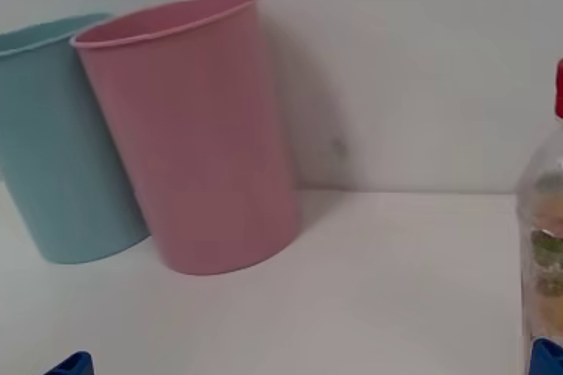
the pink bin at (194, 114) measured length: 262 mm
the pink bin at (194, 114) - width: 138 mm
